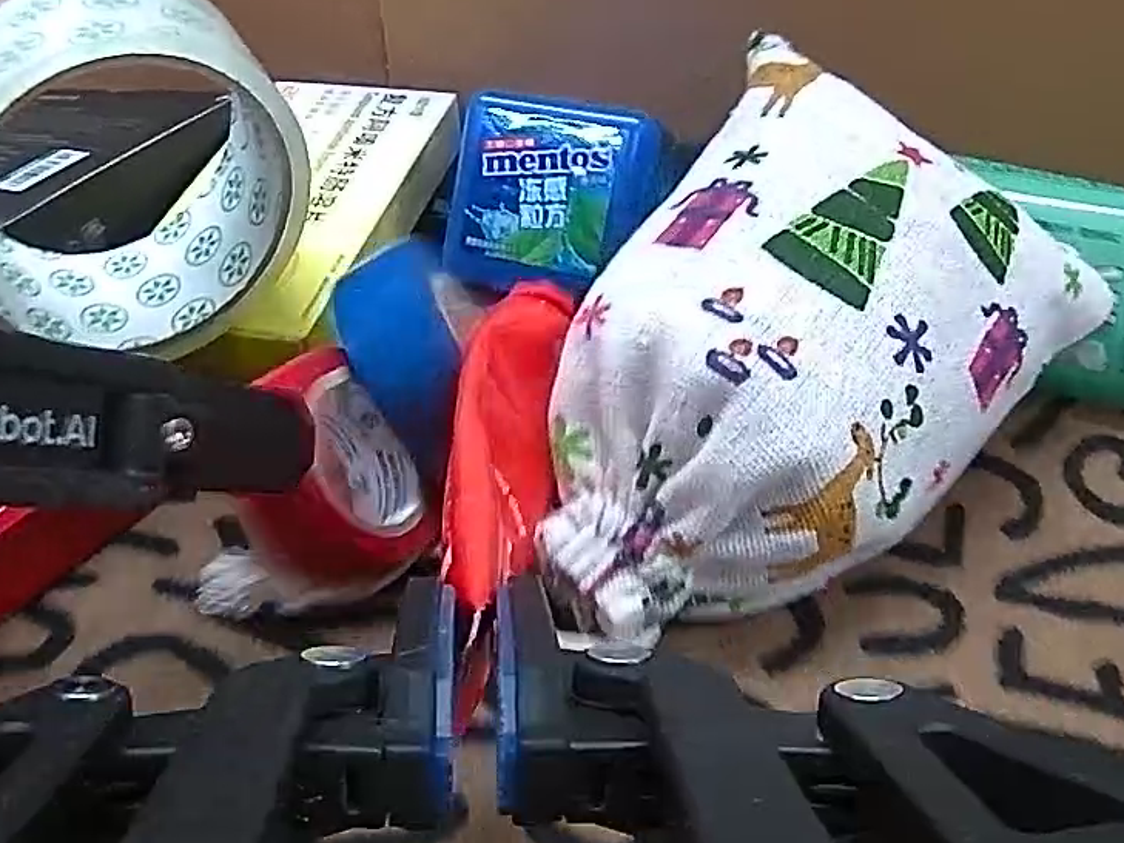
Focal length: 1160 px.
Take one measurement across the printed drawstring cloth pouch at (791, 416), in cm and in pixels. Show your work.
Real size ≈ 8.4 cm
Edges: (597, 276), (928, 515)
Size in pixels = √((928 - 597)² + (515 - 276)²) = 408 px
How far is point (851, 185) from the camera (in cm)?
23.9
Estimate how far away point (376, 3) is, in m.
0.373
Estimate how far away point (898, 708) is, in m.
0.086
